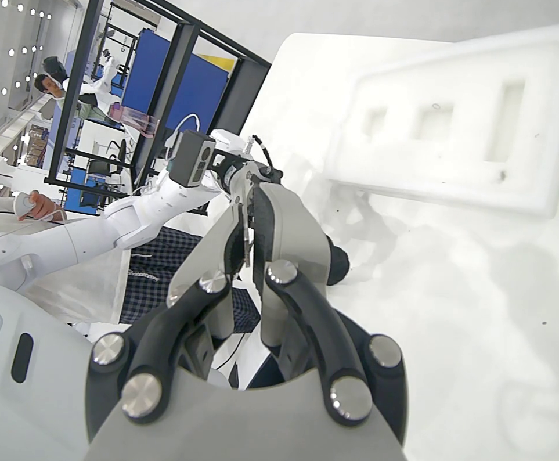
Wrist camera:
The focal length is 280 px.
Q: Nearer to camera: pixel <324, 1>, or pixel <270, 132>?
A: pixel <270, 132>
Q: depth of pixel <428, 101>
A: 38.4cm
Q: Depth to pixel <25, 126>, please.
A: 441.2cm
Q: Between pixel <147, 301> and pixel <300, 184>, which is further from where the shot was taken?
A: pixel <147, 301>
Q: distance pixel <25, 126> and pixel <147, 301>
A: 593.8cm
Q: What's the depth of pixel <38, 123> in this frame?
A: 450.8cm
Q: I want to know how far pixel <324, 1> is from pixel <38, 123>.
A: 568.7cm
